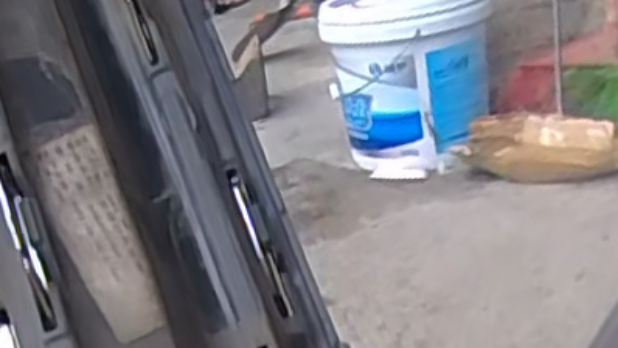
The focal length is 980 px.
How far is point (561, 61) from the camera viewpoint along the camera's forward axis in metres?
1.63

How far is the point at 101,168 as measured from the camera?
0.738ft

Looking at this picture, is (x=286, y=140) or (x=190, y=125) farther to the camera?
(x=286, y=140)

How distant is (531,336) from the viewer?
40.65 inches

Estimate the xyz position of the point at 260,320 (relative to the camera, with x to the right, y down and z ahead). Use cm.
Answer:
(-1.1, 3.3, 22.2)

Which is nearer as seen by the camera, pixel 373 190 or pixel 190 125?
pixel 190 125

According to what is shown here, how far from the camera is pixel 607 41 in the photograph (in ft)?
5.27

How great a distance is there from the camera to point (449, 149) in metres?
1.52

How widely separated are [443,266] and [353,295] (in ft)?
0.44

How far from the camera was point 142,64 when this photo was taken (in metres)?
0.24

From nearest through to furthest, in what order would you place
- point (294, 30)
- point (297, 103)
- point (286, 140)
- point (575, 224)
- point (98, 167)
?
point (98, 167), point (575, 224), point (286, 140), point (297, 103), point (294, 30)

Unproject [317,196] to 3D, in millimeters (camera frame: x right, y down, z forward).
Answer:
(13, 35, 1522)

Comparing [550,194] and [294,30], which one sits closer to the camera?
[550,194]

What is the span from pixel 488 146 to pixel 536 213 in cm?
15.1

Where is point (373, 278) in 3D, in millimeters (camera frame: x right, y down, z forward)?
(77, 126, 1186)

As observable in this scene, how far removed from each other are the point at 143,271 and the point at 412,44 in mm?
1302

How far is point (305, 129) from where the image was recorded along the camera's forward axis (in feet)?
6.20

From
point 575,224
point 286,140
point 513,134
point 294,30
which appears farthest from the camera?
point 294,30

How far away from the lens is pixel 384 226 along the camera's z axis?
53.63 inches

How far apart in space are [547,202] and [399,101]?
290 mm

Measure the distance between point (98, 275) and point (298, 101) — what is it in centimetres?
193.4

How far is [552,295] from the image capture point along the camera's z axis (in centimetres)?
111.6

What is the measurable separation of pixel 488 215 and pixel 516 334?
32.5 cm
